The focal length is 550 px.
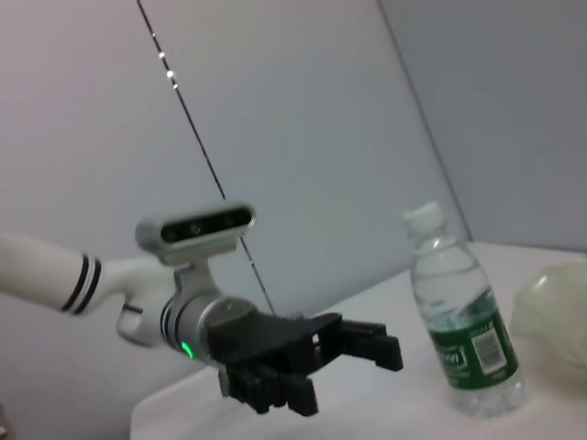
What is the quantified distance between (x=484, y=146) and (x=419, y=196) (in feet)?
0.51

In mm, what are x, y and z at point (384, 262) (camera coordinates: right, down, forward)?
(141, 69, 921)

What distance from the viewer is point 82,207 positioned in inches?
32.54

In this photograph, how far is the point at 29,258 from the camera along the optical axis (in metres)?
0.48

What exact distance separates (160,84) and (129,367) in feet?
1.40

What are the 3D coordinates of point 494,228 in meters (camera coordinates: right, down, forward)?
(0.300, 0.011, 0.857)

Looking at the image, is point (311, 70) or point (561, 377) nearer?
point (561, 377)

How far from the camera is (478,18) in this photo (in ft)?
2.31

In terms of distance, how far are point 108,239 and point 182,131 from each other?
198mm

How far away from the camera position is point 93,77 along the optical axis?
83.0 cm

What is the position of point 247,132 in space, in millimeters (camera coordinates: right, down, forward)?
(-82, -140, 872)

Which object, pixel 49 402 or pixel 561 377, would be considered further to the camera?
pixel 49 402

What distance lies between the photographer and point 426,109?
896 millimetres

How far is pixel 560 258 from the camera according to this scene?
2.323 feet

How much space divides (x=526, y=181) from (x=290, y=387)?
0.54m

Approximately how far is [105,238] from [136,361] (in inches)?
7.44

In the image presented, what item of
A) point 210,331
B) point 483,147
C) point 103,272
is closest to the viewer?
point 210,331

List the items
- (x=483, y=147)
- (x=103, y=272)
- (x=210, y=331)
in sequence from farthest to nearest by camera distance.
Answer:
(x=483, y=147), (x=103, y=272), (x=210, y=331)

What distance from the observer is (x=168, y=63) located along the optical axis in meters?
0.85

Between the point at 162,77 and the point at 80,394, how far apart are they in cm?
48.5

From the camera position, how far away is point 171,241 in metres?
0.44

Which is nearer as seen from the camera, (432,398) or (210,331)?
(210,331)

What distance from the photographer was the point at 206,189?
0.86 metres
